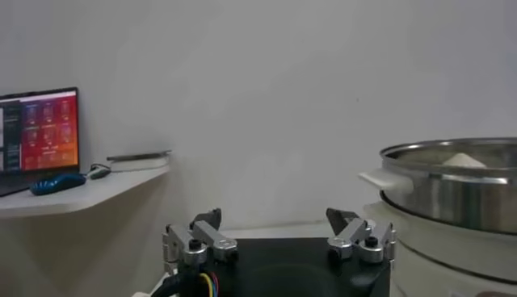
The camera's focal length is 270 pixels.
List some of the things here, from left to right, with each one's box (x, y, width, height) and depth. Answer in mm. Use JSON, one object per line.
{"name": "laptop", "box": [0, 88, 80, 109], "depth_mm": 725}
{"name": "blue computer mouse", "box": [30, 174, 56, 21], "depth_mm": 501}
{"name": "white book", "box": [110, 157, 59, 16], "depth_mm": 672}
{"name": "stainless steel pot", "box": [359, 138, 158, 96], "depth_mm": 336}
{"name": "white rice cooker", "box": [360, 138, 157, 159], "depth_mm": 302}

